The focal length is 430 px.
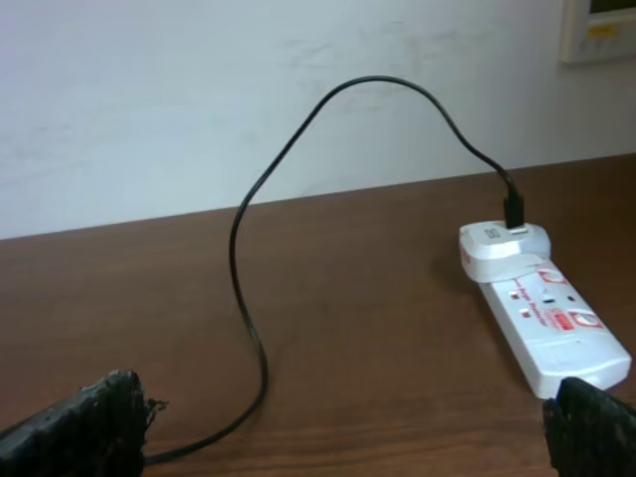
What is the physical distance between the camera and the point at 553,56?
0.537 metres

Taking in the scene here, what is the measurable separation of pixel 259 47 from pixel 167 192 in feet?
0.784

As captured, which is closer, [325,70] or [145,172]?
[325,70]

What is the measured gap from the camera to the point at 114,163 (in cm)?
60.4

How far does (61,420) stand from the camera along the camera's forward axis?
73 millimetres

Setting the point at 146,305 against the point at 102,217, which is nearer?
the point at 146,305

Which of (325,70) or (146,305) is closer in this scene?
(146,305)

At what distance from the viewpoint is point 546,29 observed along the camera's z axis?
0.521 metres

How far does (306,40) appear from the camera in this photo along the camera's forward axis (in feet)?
1.739

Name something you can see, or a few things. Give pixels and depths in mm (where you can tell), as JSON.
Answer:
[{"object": "white wall", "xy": [196, 92], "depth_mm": 560}, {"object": "cable", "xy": [235, 268]}, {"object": "strip", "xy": [547, 318], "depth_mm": 301}]

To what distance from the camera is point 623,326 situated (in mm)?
317

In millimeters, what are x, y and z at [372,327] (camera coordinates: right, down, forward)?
(48, 76, 366)

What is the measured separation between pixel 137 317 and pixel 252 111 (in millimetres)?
294

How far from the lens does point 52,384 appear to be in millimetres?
370

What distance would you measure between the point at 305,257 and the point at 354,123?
8.32 inches

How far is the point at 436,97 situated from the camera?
0.563 m

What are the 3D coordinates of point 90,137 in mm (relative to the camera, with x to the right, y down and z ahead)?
(-298, -134, 587)

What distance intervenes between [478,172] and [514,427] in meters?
0.429
